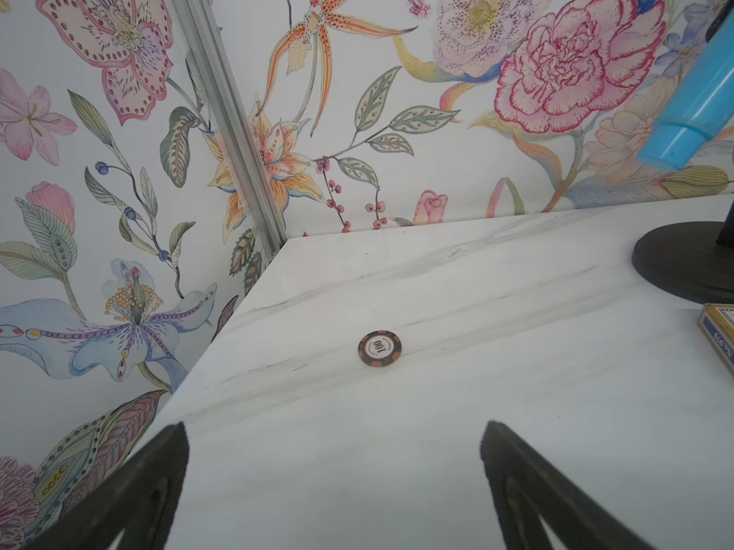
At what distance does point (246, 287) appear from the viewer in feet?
1.717

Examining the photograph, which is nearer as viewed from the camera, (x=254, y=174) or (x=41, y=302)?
(x=41, y=302)

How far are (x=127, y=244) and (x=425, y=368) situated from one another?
34.4cm

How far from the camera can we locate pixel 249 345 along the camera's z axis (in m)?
0.331

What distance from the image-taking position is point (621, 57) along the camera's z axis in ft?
1.207

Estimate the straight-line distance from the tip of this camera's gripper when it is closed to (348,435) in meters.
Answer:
0.149

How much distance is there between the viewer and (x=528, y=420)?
0.221 m

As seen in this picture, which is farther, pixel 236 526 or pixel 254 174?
pixel 254 174

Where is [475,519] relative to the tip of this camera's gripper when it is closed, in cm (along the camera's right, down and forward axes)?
(6.9, 7.9, 8.6)

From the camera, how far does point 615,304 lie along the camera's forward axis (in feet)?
0.939

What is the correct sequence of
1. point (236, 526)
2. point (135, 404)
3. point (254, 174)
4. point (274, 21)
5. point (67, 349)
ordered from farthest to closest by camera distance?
point (254, 174), point (274, 21), point (135, 404), point (67, 349), point (236, 526)

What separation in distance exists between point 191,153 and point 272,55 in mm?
175

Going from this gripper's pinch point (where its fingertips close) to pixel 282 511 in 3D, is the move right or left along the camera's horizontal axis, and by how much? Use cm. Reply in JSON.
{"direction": "left", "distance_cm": 4.6}

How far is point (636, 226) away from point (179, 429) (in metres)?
0.458

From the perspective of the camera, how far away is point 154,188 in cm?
36.3

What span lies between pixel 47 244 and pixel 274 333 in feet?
0.736

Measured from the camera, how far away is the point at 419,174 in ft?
1.558

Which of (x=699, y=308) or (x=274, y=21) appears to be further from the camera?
(x=274, y=21)

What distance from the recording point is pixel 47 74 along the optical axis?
0.832 ft

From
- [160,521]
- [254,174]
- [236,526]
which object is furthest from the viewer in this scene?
[254,174]

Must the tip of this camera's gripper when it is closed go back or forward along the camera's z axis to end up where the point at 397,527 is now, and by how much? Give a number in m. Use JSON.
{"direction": "forward", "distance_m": 0.087}

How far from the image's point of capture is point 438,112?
42.6cm

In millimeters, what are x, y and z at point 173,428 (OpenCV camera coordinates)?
(-58, 43, 87)

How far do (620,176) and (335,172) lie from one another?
1.265 feet

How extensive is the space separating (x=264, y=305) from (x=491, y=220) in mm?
326

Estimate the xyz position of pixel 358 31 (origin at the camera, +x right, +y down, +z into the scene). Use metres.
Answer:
(-0.013, -0.293, 0.390)

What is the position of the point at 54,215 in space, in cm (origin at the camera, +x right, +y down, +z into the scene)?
(-29.4, -5.2, 25.9)
